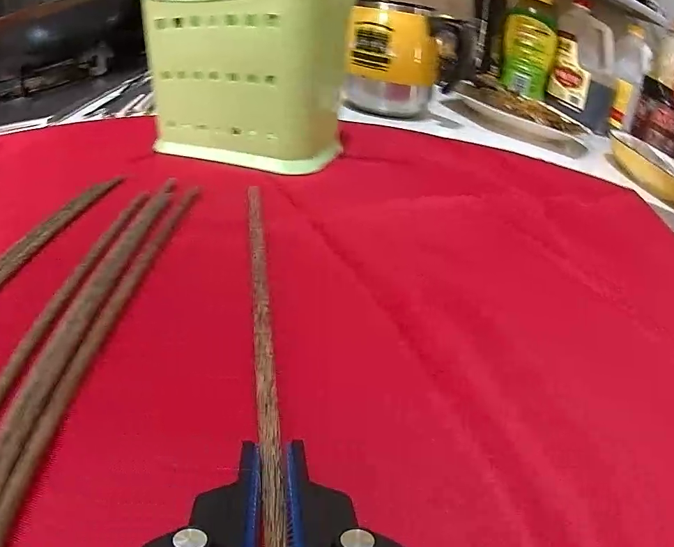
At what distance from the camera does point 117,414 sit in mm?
128

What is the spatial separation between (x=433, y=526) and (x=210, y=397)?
0.09 m

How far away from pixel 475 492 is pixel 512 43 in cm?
78.9

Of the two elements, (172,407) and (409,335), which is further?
(409,335)

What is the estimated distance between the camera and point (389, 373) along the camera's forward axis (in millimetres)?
159

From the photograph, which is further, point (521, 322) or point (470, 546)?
point (521, 322)

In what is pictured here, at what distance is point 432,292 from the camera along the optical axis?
0.20 m

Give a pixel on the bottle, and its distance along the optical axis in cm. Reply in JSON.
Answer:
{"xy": [530, 45], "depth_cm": 64.5}

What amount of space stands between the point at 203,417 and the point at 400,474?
0.225 ft

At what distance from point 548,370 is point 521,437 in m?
0.04

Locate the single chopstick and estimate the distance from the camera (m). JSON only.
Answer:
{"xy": [265, 320], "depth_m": 0.172}

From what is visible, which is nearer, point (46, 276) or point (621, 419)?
point (621, 419)

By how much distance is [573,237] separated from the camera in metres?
0.28

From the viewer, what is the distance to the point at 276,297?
0.19 m

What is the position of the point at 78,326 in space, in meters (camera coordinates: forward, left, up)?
(0.153, 0.106, -0.019)

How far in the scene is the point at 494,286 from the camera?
214mm

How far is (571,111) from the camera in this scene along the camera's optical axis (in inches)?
26.60

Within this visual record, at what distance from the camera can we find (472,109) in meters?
0.54

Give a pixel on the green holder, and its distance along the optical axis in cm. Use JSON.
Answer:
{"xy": [248, 83], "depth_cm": 26.2}

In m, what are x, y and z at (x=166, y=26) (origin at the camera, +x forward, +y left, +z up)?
(0.250, 0.109, 0.180)
